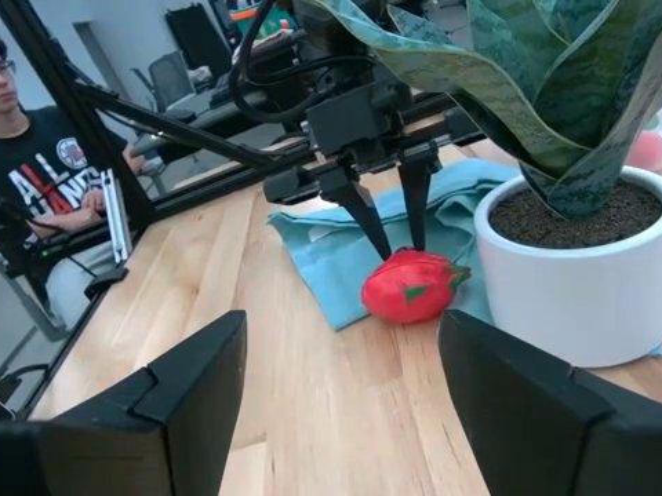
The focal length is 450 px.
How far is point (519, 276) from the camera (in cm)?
22.7
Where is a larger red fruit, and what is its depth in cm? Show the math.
Position in the image: (408, 291)
Opposite edges: (375, 271), (448, 302)
Span in pixels = √((448 − 375)² + (302 − 271)²) = 79 px
True span ≈ 5.3 cm
Distance from the camera = focal length × true span ÷ span in pixels = 450 × 5.3 ÷ 79 = 30.2 cm
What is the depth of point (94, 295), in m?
0.596
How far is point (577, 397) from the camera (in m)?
0.065
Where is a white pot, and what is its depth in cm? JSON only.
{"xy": [582, 301], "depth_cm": 21.3}
